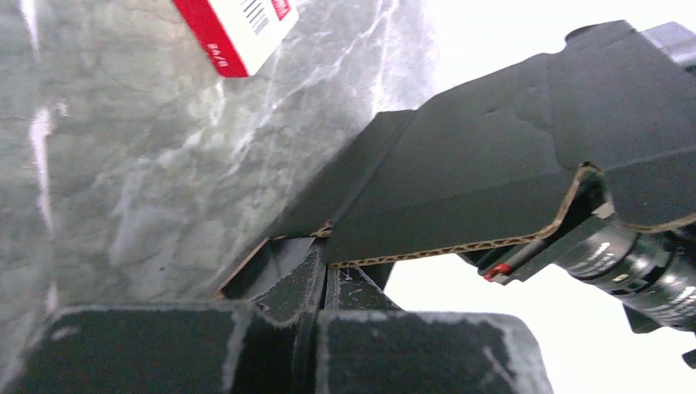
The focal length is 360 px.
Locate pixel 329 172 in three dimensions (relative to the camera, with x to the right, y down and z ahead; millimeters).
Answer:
(-9, -14, 188)

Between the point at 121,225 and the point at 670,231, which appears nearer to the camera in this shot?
the point at 121,225

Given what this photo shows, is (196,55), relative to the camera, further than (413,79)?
No

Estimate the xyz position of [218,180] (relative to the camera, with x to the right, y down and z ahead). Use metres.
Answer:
(-0.046, -0.007, 0.127)

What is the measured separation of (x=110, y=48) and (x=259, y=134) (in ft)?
0.200

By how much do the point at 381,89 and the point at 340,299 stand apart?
0.206m

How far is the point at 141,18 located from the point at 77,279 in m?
0.071

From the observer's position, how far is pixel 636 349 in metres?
0.573

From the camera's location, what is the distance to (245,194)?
0.459 feet

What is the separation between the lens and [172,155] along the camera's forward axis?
0.358 feet

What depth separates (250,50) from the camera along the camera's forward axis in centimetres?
11.5

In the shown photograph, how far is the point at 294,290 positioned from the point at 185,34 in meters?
0.086

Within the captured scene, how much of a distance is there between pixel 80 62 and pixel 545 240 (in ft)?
0.734

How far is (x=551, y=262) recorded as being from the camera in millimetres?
206

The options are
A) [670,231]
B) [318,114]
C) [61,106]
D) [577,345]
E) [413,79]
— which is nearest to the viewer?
[61,106]

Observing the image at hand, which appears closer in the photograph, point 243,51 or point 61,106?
point 61,106

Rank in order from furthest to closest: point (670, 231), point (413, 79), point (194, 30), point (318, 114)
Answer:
point (413, 79), point (670, 231), point (318, 114), point (194, 30)

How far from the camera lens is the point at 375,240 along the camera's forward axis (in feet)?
0.394

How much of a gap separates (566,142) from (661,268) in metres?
0.153

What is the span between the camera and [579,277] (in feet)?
0.734

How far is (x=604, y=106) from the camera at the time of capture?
115 millimetres

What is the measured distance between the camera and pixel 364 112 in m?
0.236

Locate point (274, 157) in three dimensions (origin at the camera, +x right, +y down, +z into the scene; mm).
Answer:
(-32, -18, 154)
